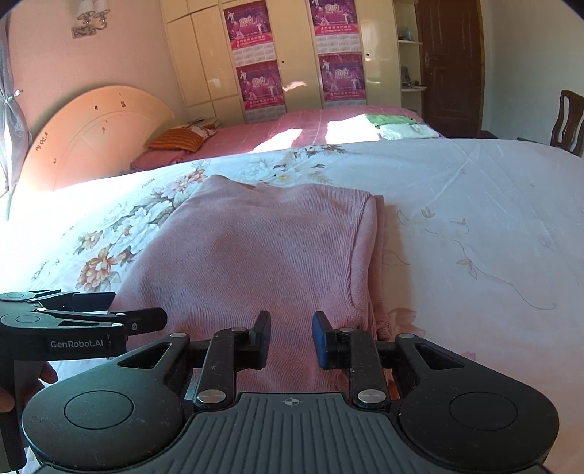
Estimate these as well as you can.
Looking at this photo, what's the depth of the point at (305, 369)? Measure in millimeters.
148 millimeters
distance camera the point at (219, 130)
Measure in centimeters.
204.6 centimeters
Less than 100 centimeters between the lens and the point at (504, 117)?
nope
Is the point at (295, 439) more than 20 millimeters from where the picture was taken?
yep
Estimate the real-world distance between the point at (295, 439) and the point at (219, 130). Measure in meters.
2.339 meters
